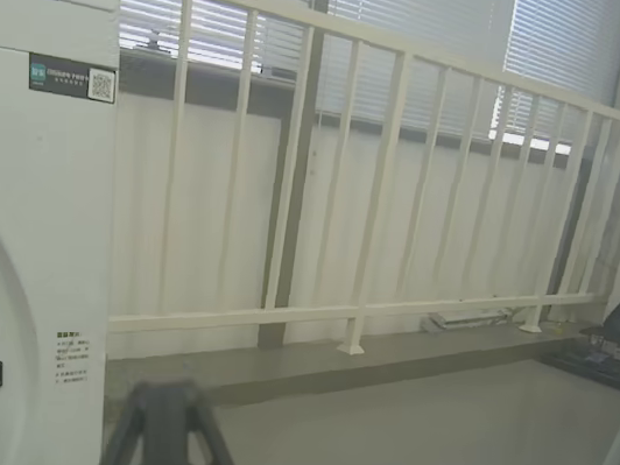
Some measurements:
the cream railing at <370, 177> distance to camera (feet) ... 5.7
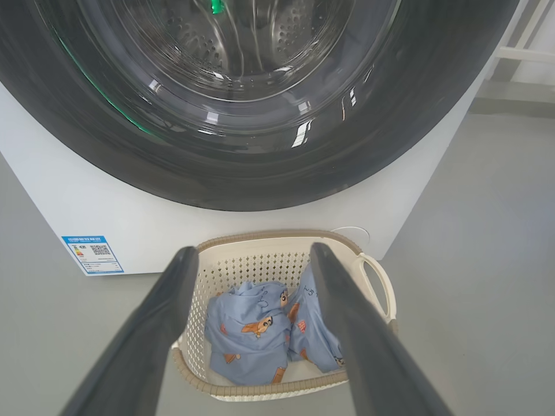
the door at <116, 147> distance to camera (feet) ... 1.0
